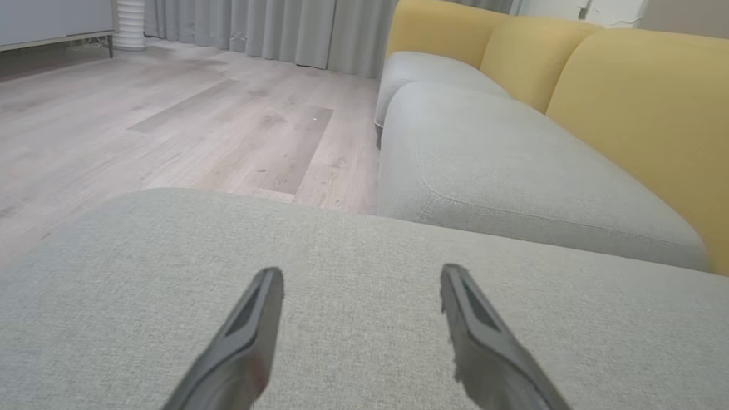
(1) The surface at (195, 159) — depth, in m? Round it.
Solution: 1.48 m
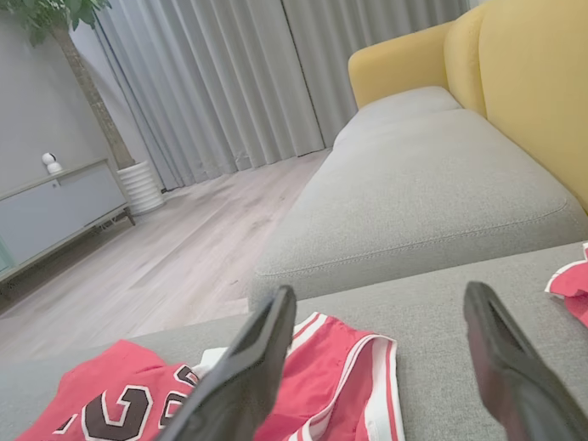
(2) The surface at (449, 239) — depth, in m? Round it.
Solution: 0.60 m
